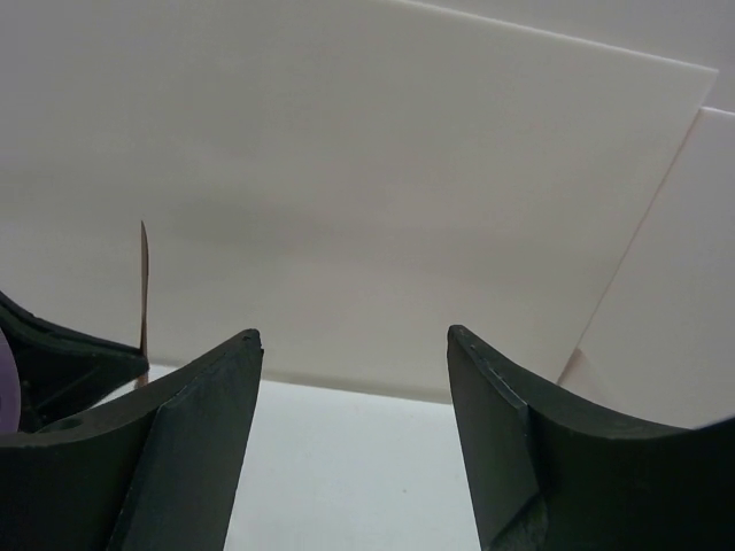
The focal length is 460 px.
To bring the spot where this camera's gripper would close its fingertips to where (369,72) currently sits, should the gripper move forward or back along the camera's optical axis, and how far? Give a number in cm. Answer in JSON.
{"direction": "forward", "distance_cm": 35.7}

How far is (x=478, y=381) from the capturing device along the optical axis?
10.4 cm

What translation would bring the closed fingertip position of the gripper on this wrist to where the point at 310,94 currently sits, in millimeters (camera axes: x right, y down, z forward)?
(-62, -229, 366)

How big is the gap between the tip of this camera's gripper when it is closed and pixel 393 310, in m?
0.523

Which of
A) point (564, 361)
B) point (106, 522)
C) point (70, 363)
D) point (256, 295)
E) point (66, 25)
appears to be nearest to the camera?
point (106, 522)

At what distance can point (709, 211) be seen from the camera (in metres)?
0.506

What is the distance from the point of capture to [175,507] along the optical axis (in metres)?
0.082

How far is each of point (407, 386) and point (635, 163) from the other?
461 millimetres

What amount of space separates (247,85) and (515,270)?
422mm

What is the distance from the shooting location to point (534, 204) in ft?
1.944

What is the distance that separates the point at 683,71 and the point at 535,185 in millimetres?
201

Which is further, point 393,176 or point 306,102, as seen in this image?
point 393,176

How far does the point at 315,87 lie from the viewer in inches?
20.15

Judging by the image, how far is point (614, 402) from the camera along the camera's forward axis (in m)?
0.619

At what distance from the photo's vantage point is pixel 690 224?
52.9 cm

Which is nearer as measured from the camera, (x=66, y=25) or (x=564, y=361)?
(x=66, y=25)

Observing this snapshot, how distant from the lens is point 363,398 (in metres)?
0.724

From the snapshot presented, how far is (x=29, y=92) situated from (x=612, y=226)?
733 millimetres

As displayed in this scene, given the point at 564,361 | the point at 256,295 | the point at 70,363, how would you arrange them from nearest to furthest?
the point at 70,363, the point at 256,295, the point at 564,361

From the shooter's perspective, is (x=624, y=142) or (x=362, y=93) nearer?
(x=362, y=93)

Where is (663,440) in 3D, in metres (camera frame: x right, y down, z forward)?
(0.027, 0.015, 0.041)

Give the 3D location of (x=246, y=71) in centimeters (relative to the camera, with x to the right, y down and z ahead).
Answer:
(-13.7, -23.0, 50.0)

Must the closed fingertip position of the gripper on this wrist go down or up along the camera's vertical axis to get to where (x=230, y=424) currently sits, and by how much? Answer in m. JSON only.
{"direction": "down", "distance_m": 0.017}

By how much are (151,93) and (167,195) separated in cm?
12.2

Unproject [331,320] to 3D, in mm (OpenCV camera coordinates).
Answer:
(-57, 63, 676)

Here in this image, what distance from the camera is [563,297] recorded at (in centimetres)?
67.0

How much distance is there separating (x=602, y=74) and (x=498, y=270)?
27.0 cm
